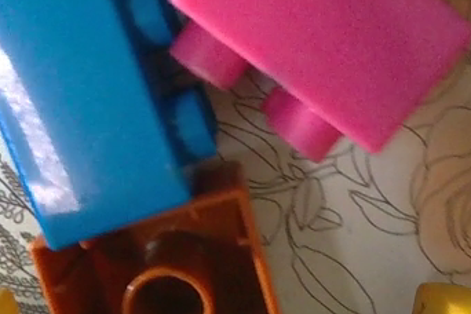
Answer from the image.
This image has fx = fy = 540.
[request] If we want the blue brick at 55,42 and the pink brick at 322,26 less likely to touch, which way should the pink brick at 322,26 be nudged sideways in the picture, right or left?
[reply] right
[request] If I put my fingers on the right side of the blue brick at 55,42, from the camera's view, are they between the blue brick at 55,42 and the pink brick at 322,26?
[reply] yes
